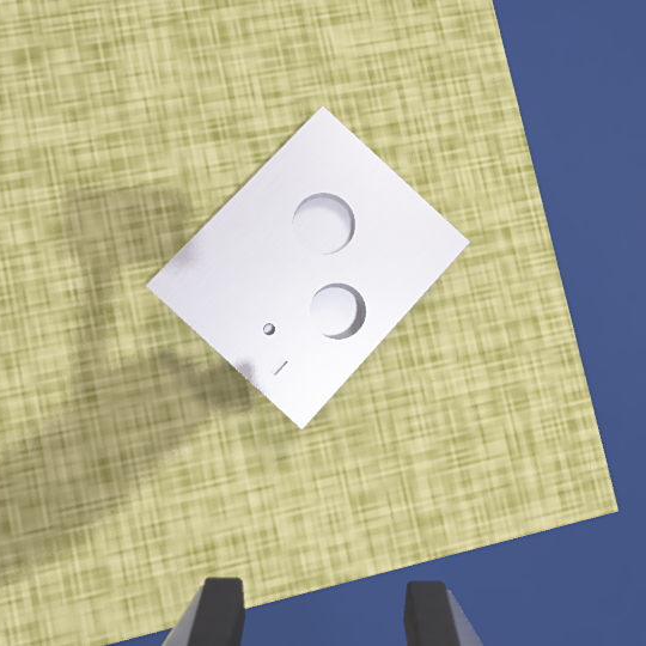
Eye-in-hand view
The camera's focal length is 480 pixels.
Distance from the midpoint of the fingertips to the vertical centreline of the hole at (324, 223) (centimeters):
13.1
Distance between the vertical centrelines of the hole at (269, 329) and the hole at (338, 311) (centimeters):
4.5
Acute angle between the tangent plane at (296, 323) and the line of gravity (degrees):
90
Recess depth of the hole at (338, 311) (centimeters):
2.0
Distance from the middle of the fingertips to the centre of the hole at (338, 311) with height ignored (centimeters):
7.8
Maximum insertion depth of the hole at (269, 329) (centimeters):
1.3
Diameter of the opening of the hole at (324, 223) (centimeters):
4.0
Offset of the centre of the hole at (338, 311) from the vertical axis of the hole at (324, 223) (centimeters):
5.7
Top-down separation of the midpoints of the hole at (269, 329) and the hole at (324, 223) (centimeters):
7.6
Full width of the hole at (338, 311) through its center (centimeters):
3.6
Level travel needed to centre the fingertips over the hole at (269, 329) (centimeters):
6.5
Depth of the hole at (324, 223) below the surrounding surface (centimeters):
1.0
